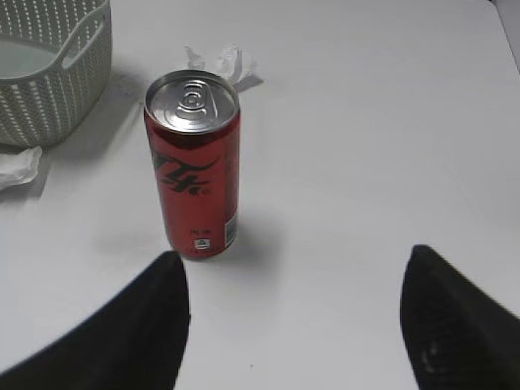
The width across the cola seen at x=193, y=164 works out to 0.053 m.
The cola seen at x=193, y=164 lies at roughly 0.290 m from the camera.
